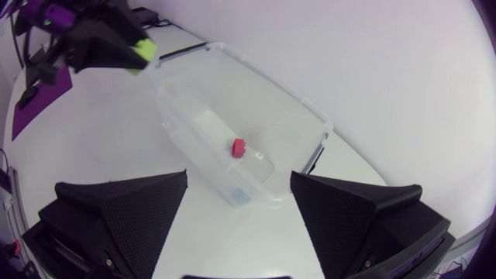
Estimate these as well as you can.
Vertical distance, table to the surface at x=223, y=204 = 0.0 centimetres.
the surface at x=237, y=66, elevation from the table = 15.1 centimetres.
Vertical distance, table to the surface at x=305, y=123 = 14.4 centimetres.
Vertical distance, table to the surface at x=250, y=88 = 12.9 centimetres.
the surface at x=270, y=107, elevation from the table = 12.2 centimetres.
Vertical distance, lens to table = 33.9 centimetres.
